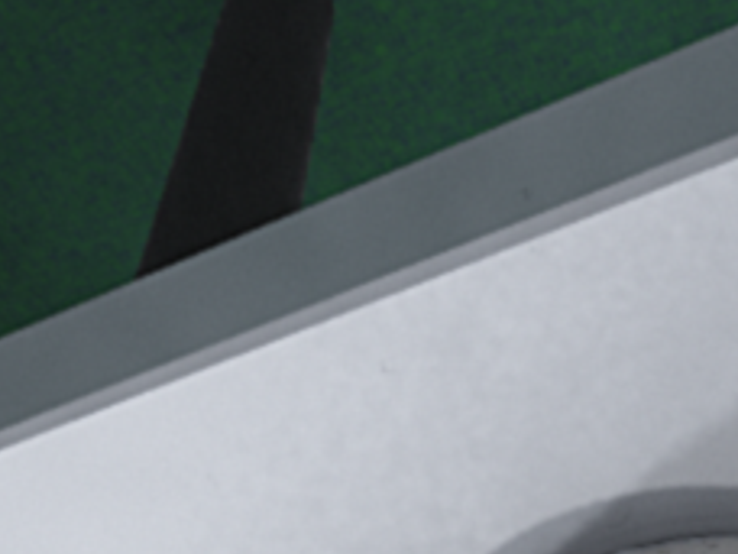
What's the extra depth of the spot at pixel (85, 82) beyond the spot at pixel (24, 549)? Answer in a sentence.
The gap is 93.1 centimetres.
Can you estimate how far the spot at pixel (24, 549) is from the spot at pixel (707, 484)? Answer in a sentence.
That's roughly 10.9 centimetres.
Estimate the distance that separates the spot at pixel (445, 11) and the spot at pixel (85, 82). Tell me briefly.
31.6 centimetres
Pick the nearer of the spot at pixel (445, 11) and the spot at pixel (707, 484). Tell me briefly.
The spot at pixel (707, 484).
From the camera, how far is the spot at pixel (85, 17)? Tell me briefly.
Maybe 111.0 centimetres.
What depth does the camera see the spot at pixel (665, 377) at? Answer in a sentence.
The depth is 18.6 centimetres.
Please verify whether the lens is less than 10 centimetres from the spot at pixel (412, 435). True or false?
false
